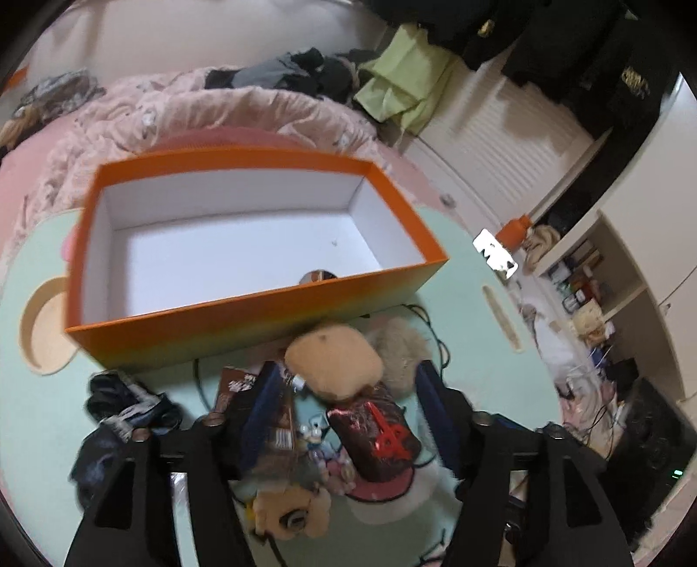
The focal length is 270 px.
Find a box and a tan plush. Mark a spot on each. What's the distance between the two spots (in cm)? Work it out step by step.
Box: pixel (194, 247), depth ≈ 18.0 cm
Tan plush: pixel (335, 359), depth ≈ 14.9 cm
Offset across the image ≈ 13.3 cm
Depth offset = 18.0 − 14.9 = 3.1 cm
Straight-line distance = √(offset across the image² + depth offset²) = √(13.3² + 3.1²) = 13.7 cm
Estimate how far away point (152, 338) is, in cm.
9.9
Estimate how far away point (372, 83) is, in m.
0.854
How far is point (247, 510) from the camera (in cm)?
9.6
